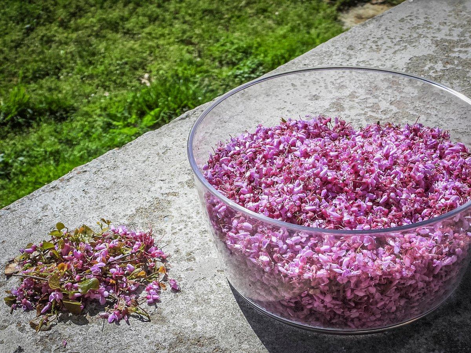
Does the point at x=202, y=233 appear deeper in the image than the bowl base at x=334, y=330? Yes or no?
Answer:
Yes.
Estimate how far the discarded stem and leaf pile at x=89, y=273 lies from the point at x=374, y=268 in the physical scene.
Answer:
9.9in.
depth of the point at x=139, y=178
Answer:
29.0in.
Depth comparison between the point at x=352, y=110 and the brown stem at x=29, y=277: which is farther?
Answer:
The point at x=352, y=110.
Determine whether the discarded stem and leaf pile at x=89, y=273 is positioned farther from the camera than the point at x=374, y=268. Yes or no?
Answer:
Yes.
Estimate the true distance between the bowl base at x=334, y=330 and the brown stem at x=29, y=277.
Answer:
10.3in.
